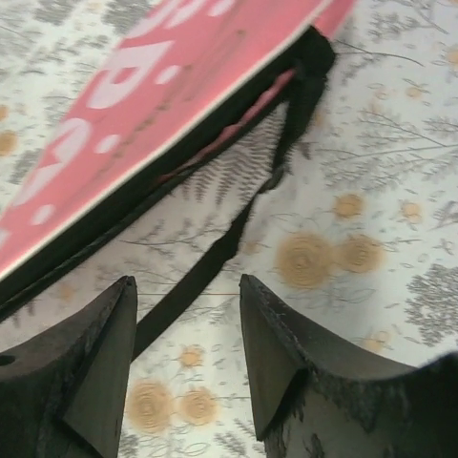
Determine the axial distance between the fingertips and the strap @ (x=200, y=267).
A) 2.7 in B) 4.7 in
B) 4.7 in
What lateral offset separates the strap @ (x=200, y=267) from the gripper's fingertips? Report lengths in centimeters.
right 1.1 cm
